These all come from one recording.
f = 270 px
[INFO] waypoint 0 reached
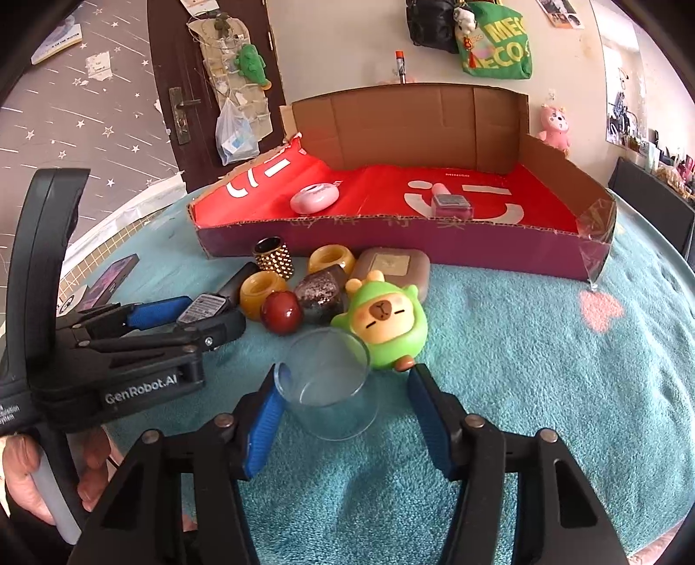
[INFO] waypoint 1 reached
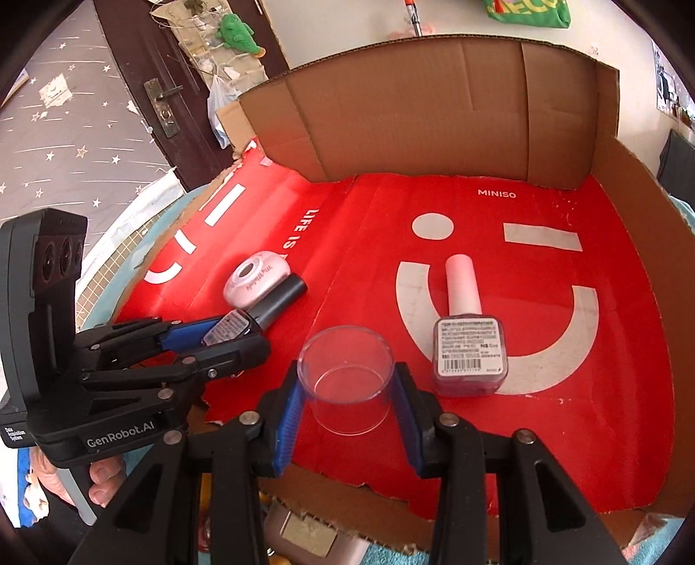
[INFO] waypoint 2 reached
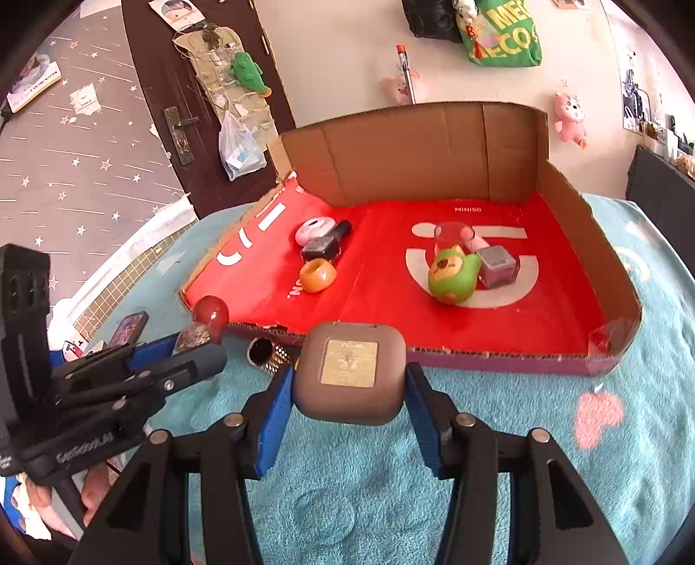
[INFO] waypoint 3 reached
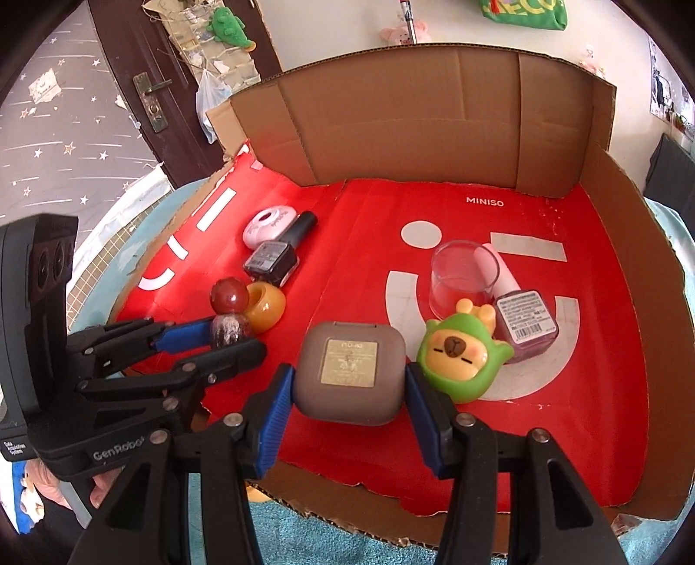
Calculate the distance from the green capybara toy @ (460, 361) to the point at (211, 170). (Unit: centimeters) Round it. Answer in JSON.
{"answer_cm": 110}
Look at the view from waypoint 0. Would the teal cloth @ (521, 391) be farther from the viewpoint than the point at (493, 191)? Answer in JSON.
{"answer": false}
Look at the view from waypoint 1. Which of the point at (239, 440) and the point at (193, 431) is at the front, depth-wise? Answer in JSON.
{"answer": "point at (239, 440)"}
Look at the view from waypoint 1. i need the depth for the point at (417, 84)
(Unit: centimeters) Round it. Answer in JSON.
{"answer_cm": 16}
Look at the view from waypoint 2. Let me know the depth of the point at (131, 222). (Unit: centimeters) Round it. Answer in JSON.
{"answer_cm": 61}
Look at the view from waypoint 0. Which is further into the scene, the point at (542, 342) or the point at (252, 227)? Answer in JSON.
{"answer": "point at (252, 227)"}
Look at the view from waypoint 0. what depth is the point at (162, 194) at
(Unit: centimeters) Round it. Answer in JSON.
{"answer_cm": 70}
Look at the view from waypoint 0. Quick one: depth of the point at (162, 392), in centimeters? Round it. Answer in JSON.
{"answer_cm": 8}
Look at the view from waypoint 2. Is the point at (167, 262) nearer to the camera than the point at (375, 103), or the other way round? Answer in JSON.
{"answer": "point at (167, 262)"}
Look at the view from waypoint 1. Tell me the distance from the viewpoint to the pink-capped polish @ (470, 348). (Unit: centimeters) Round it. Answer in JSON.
{"answer_cm": 11}
